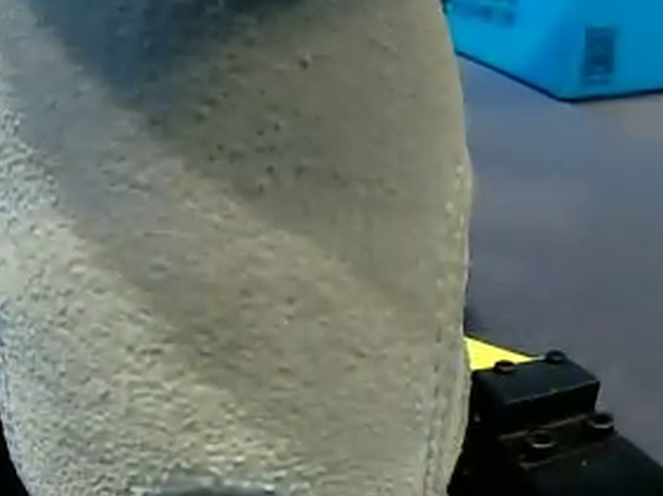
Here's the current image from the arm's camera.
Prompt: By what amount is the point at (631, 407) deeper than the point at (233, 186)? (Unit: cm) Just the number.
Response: 7.6

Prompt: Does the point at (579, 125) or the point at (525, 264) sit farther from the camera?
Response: point at (579, 125)

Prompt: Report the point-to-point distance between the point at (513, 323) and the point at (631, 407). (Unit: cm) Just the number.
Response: 5.4

